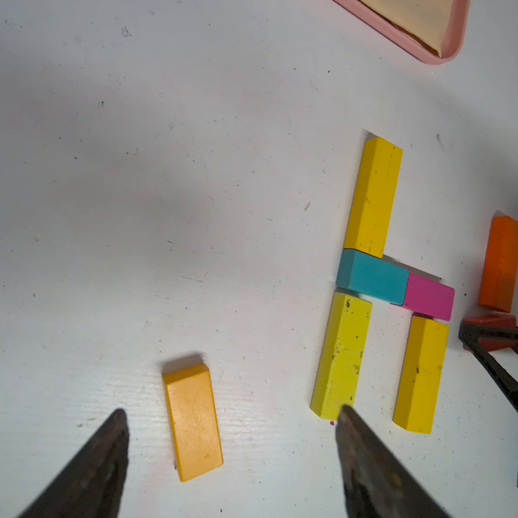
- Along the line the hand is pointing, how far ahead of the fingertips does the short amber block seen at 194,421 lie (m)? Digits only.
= 0.059
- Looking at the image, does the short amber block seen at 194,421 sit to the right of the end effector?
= nope
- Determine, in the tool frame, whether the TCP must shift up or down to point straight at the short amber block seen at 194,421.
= down
